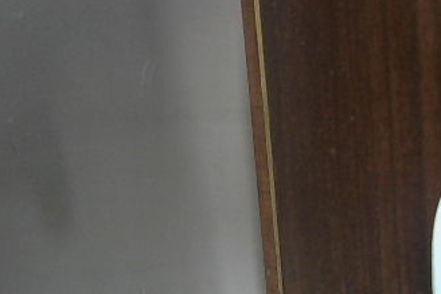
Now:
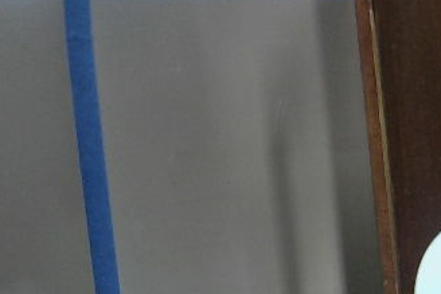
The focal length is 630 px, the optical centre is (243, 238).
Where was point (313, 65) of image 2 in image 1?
[187, 23]
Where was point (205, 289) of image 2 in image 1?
[53, 276]
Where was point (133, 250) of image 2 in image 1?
out of view
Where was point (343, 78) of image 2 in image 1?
[222, 42]
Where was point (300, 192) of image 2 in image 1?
[170, 169]
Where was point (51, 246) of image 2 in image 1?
out of view
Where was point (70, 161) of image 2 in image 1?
out of view
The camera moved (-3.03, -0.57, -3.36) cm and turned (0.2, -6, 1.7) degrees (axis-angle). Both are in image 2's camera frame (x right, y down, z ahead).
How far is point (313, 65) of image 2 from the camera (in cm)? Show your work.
In image 1: (187, 23)
Lens distortion: small
Without the rotation = (187, 23) rotated by (-0.2, 6, -1.7) degrees = (247, 27)
Disparity in x = 247 - 313 = -66 px
Pixels from centre = 247 - 243 = 4 px
Depth = (focal length · move right - pixels from centre · move ahead) / disparity = (630 · (-3.03) - 4 · (-3.36)) / (-66) = (-1908.9 - (-13.44)) / (-66) = -1895.46 / (-66) = 28.7 cm
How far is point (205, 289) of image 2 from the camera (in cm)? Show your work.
In image 1: (53, 276)
Lens distortion: small
Without the rotation = (53, 276) rotated by (-0.2, 6, -1.7) degrees = (124, 282)
Disparity in x = 124 - 205 = -81 px
Pixels from centre = 124 - 243 = -119 px
Depth = (focal length · move right - pixels from centre · move ahead) / disparity = (630 · (-3.03) - (-119) · (-3.36)) / (-81) = (-1908.9 - 399.84) / (-81) = -2308.74 / (-81) = 28.5 cm
